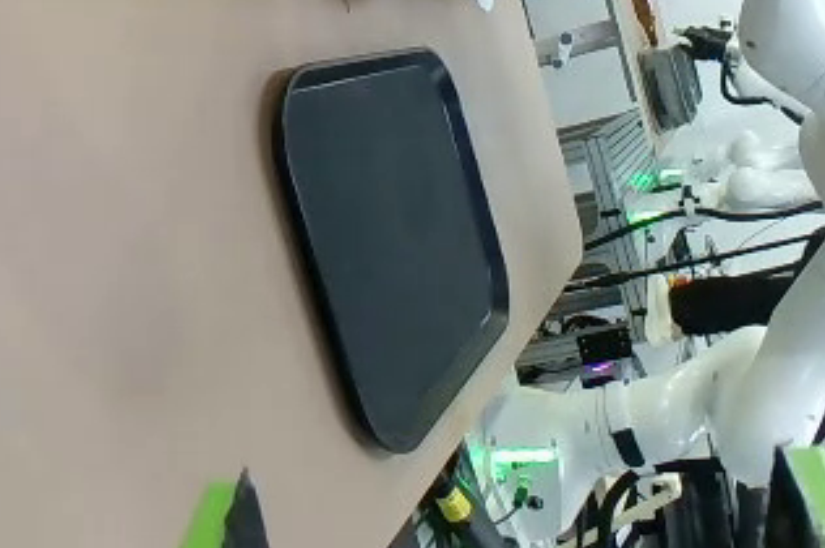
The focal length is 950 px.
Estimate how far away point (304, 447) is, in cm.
50.6
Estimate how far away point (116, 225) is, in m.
0.400
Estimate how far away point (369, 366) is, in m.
0.600
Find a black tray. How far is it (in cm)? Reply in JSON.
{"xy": [377, 165], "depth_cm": 69.3}
